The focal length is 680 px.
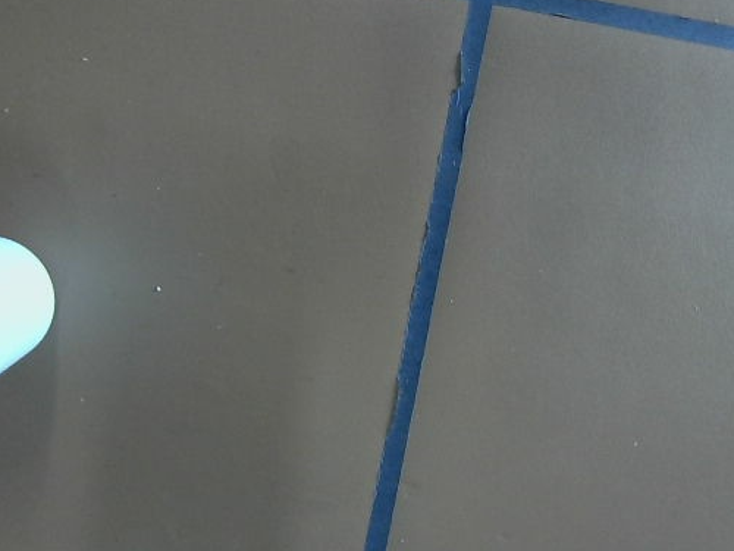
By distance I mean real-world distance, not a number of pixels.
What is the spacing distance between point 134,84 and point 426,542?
24.9cm

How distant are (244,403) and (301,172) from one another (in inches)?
4.31

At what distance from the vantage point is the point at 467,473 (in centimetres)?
31.8

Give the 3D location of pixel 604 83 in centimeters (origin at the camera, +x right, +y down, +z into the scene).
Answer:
(10.6, -8.6, 29.7)

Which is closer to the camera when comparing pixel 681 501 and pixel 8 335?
pixel 8 335

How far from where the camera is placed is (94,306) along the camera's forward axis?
1.035 ft

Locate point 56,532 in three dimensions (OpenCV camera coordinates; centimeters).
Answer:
(-14.5, 12.0, 32.7)

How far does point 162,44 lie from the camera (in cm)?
30.1

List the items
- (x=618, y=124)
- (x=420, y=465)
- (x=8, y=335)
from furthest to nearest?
(x=420, y=465) → (x=618, y=124) → (x=8, y=335)

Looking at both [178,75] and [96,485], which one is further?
[96,485]

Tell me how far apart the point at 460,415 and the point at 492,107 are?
0.14m

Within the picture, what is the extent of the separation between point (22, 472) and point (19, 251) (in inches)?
4.16

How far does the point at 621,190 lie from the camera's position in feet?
0.99

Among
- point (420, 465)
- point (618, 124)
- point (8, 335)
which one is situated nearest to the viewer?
point (8, 335)

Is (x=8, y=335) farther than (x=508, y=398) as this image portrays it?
No

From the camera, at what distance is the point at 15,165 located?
1.016 ft

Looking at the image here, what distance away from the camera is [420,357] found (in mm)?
313

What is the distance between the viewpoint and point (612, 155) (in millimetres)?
300

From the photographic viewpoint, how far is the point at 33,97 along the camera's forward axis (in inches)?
12.05

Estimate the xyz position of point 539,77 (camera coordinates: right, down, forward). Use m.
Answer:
(0.077, -0.088, 0.297)

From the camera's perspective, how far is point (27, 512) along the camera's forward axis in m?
0.33

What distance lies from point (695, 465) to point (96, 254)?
292mm

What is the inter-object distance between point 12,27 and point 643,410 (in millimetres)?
334
